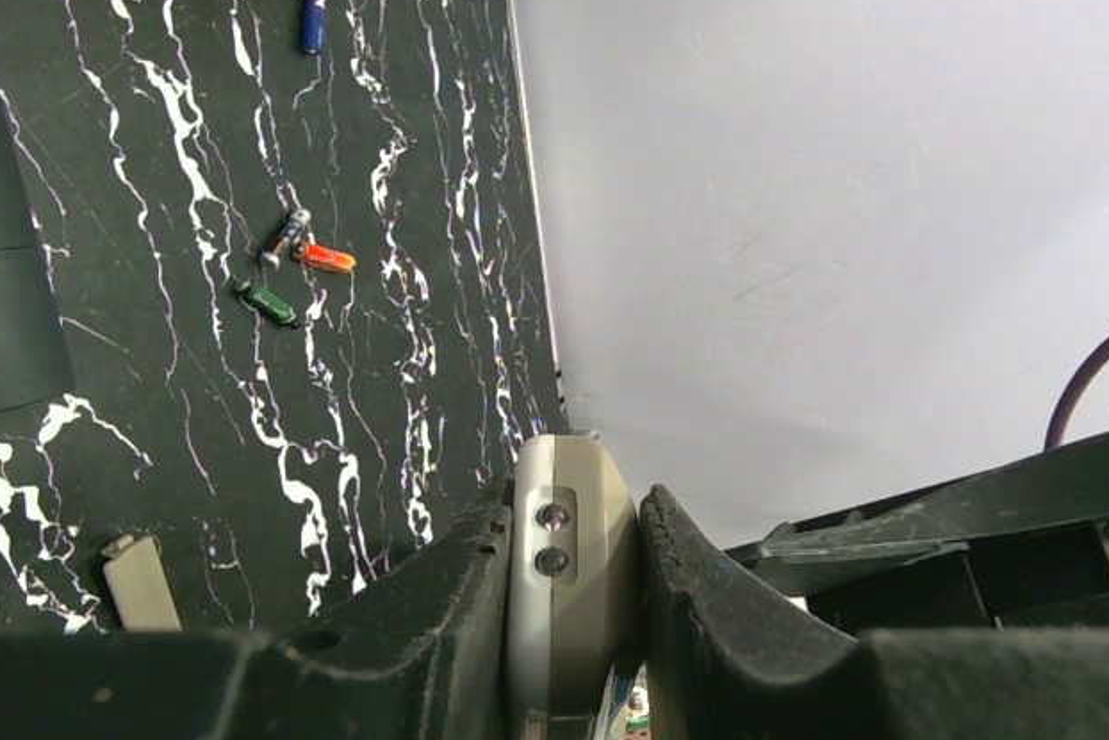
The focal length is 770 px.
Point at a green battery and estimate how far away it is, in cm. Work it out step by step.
Pixel: (255, 295)
Opposite edges: (232, 284), (301, 322)
Size in pixels = √((301 - 232)² + (322 - 284)²) = 79 px
True size ≈ 4.0 cm
Depth = focal length · true size / size in pixels = 770 · 4.0 / 79 = 39.0 cm
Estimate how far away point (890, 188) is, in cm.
68.6
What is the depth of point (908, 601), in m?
0.220
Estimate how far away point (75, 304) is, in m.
0.310
